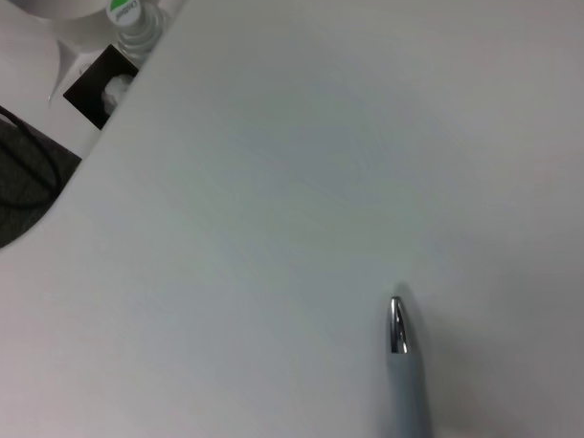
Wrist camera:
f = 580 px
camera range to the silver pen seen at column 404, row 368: 18.0 centimeters.
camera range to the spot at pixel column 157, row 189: 18.4 centimeters.
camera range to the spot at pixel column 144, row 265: 18.5 centimeters.
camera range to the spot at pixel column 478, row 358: 18.4 centimeters.
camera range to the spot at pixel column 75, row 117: 68.6 centimeters.
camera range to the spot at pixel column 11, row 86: 70.5 centimeters.
